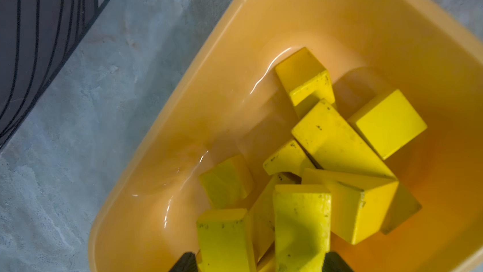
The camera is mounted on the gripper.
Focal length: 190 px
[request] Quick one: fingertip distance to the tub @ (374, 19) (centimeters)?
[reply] 13.8 cm.
